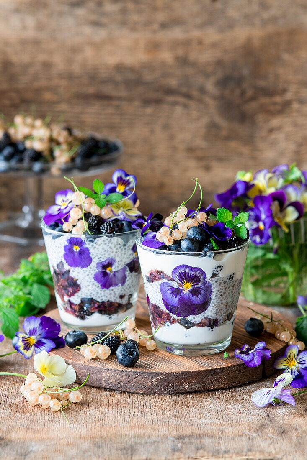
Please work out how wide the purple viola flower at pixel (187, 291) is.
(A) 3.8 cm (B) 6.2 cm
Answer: (A)
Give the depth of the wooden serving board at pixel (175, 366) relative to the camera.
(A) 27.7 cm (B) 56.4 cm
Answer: (B)
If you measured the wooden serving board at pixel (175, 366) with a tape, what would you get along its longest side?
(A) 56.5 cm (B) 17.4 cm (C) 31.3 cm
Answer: (B)
